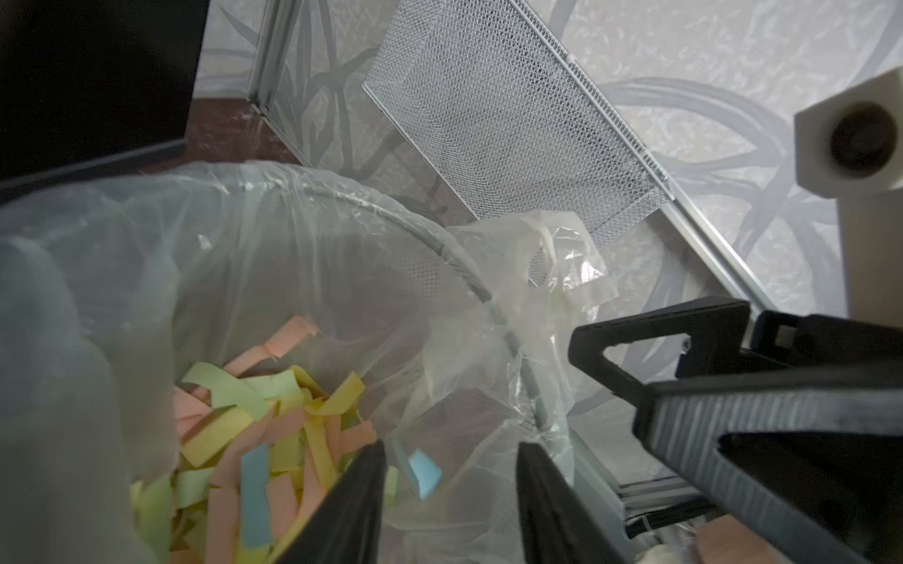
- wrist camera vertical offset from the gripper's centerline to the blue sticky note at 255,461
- 14.5 centimeters down in the wrist view.
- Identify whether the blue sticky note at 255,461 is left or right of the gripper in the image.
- Looks like left.
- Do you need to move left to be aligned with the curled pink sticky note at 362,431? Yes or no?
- yes
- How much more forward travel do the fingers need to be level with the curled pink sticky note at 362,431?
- Estimated 15.2 centimeters.
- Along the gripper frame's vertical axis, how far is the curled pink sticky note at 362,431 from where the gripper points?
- The gripper should go 17.6 centimeters down.
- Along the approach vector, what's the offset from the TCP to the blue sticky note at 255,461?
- 10.1 centimeters ahead.
